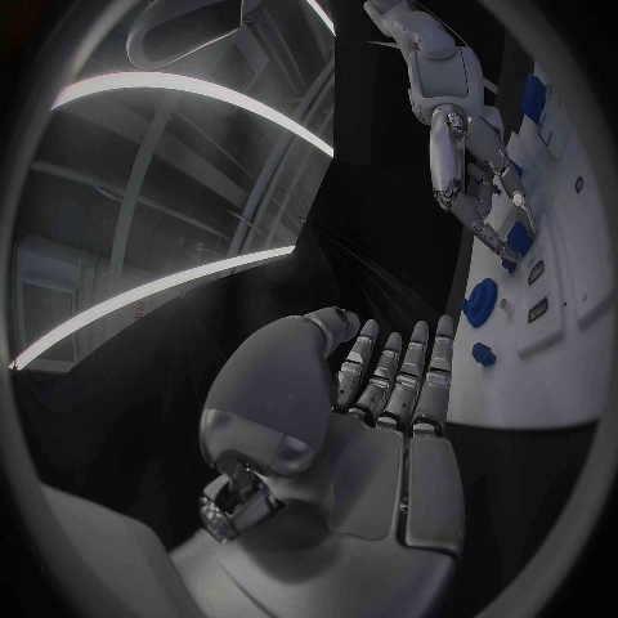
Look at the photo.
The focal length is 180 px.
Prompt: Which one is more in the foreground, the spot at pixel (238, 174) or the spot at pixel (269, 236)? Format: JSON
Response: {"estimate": "spot at pixel (238, 174)"}

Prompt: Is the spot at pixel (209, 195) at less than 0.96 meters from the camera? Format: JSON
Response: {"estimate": false}

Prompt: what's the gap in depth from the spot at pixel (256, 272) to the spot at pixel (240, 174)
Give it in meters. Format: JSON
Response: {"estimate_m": 0.85}

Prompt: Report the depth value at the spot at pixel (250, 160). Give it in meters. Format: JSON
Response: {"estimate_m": 2.24}

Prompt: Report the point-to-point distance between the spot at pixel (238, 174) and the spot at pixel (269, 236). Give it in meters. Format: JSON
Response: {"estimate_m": 1.23}

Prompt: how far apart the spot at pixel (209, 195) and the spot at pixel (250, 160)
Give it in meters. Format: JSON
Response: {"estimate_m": 0.77}

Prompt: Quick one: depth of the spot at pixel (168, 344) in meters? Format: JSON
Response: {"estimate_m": 0.69}

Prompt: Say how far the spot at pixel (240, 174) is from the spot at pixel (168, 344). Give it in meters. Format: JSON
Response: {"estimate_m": 2.37}

